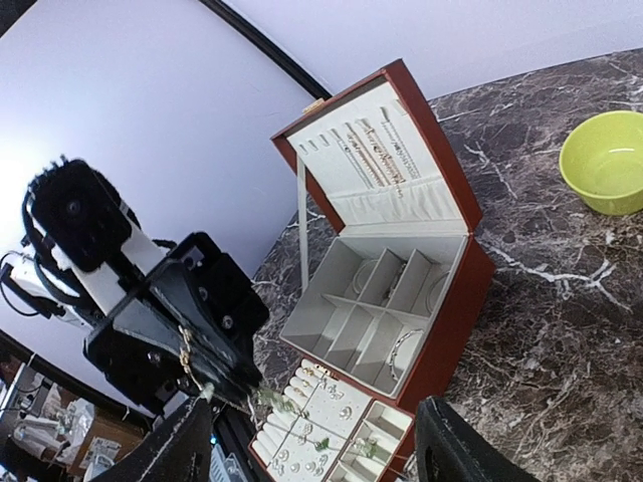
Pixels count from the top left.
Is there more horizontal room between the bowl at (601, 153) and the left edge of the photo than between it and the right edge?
Yes.
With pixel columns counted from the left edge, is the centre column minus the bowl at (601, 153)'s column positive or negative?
Negative.
